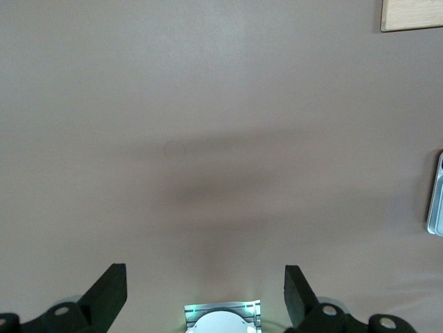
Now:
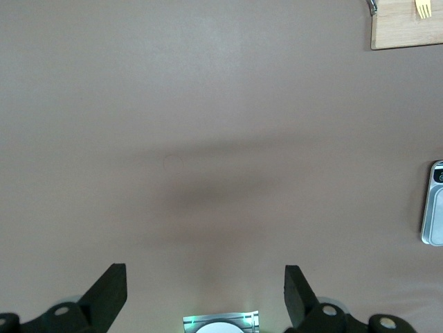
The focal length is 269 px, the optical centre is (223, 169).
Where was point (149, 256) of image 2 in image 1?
[150, 244]
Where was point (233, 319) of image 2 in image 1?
[235, 308]
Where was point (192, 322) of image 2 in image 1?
[194, 311]
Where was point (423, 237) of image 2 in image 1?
[429, 227]
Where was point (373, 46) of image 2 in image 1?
[383, 28]
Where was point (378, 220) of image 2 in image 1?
[383, 210]
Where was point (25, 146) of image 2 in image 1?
[23, 131]
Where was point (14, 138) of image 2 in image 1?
[11, 123]
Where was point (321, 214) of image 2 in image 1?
[325, 203]
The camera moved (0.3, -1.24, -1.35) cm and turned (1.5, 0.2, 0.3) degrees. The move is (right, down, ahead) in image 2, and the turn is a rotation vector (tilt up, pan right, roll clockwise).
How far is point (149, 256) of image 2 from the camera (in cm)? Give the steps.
In image 1: (150, 244)
Lens distortion: small
With the camera's turn undone = (150, 244) rotated by (-1.5, -0.2, -0.3) degrees = (149, 252)
Shift in y = 252 − 256 = -4 px, too small to triangulate
Depth ≈ 63.1 cm
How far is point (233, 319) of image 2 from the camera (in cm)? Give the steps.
In image 1: (235, 308)
Lens distortion: small
With the camera's turn undone = (235, 308) rotated by (-1.5, -0.2, -0.3) degrees = (235, 317)
Shift in x = 235 − 233 = 2 px, too small to triangulate
Depth ≈ 69.7 cm
